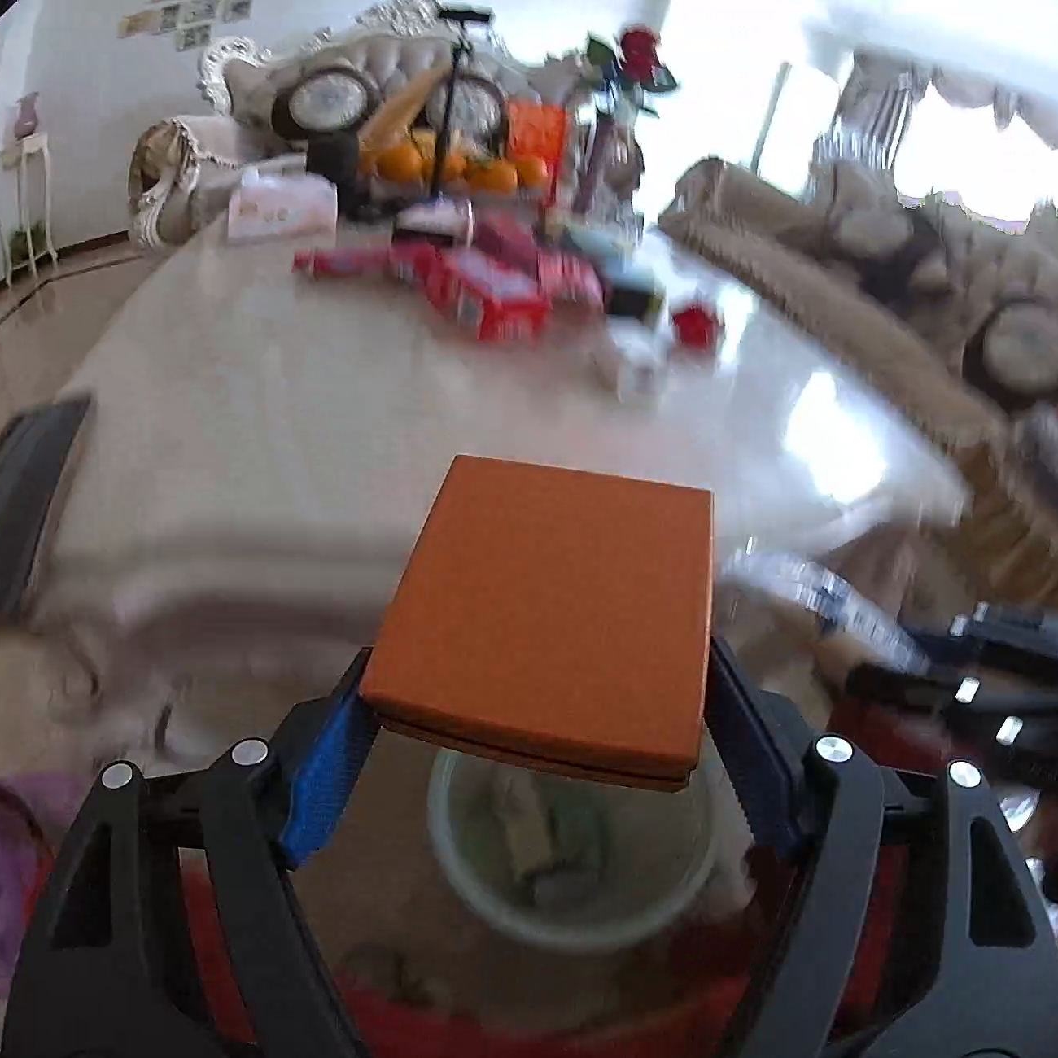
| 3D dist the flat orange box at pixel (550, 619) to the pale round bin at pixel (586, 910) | 403 millimetres. |
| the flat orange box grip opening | 65 millimetres. |
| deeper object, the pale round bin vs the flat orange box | The pale round bin. |
